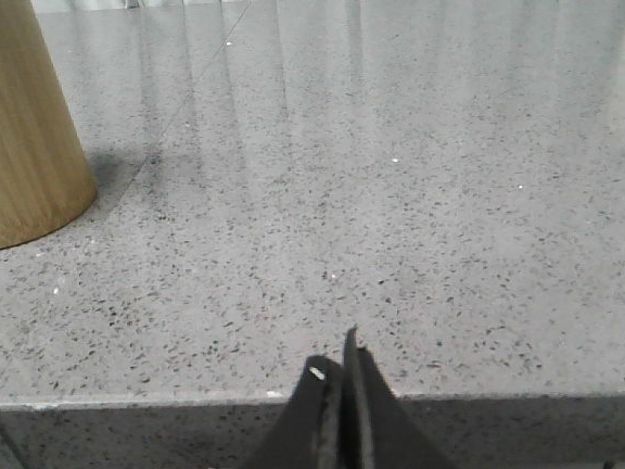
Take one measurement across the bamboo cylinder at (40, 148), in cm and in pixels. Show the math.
True span: about 9.2 cm
Edges: (40, 30), (40, 236)
Span in the image = 236 - 30 = 206 px
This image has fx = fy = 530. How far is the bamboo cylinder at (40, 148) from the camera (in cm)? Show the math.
Depth = focal length * true span / span in the image = 530 * 9.2 / 206 = 23.7 cm
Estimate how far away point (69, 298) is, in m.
0.22
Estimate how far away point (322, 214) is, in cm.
26.1
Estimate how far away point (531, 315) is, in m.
0.20
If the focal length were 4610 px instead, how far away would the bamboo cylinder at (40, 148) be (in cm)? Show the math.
Depth = focal length * true span / span in the image = 4610 * 9.2 / 206 = 205.9 cm
